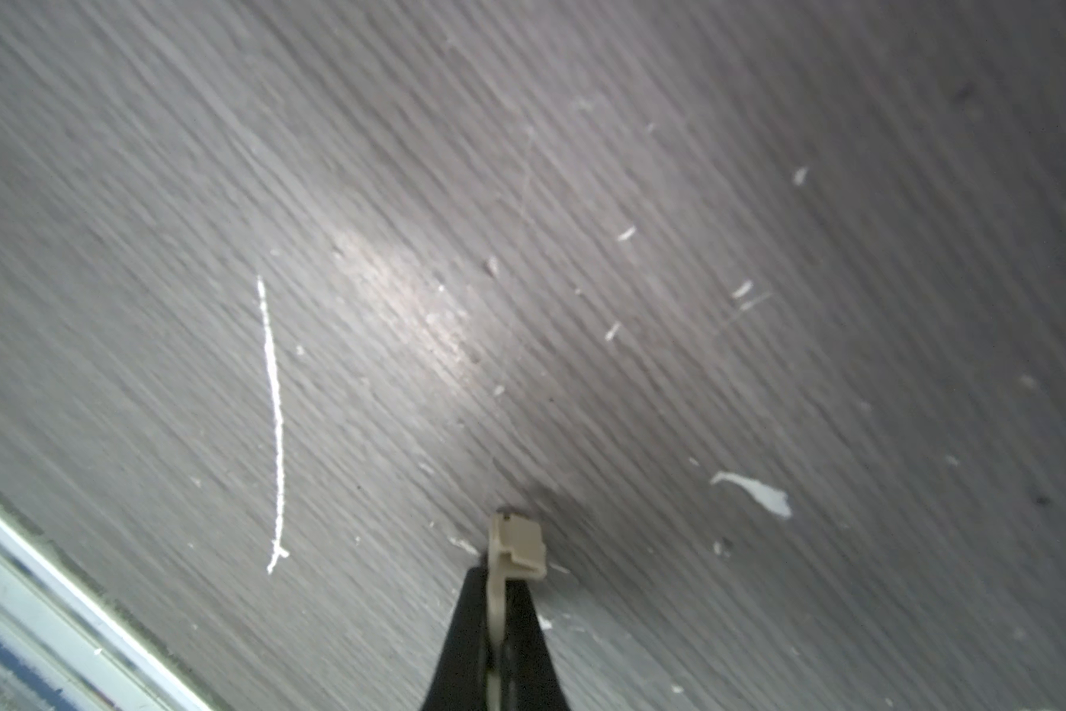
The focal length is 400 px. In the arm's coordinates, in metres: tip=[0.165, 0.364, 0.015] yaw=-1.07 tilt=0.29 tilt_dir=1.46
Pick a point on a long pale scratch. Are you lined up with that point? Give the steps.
Long pale scratch: pixel (280, 551)
Going straight down, the gripper lands at: (492, 575)
Gap right in the image ~ -0.059 m
Gap up in the image ~ -0.004 m
Image right, in the arm's axes = (cos(yaw), sin(yaw)) = (cos(-1.07), sin(-1.07)) = (0.480, -0.877)
Image up, in the arm's axes = (-sin(yaw), cos(yaw)) = (0.877, 0.480)
Move = gap right * image right + gap up * image up = -0.059 * (0.480, -0.877) + (-0.004) * (0.877, 0.480) = (-0.032, 0.050) m
Goal = tip + move = (0.165, 0.364) + (-0.032, 0.050) = (0.133, 0.414) m
Length of the move = sqrt((-0.032)**2 + 0.050**2) = 0.059 m
Lined up (within 0.02 m)? 0.059 >= 0.02, so no
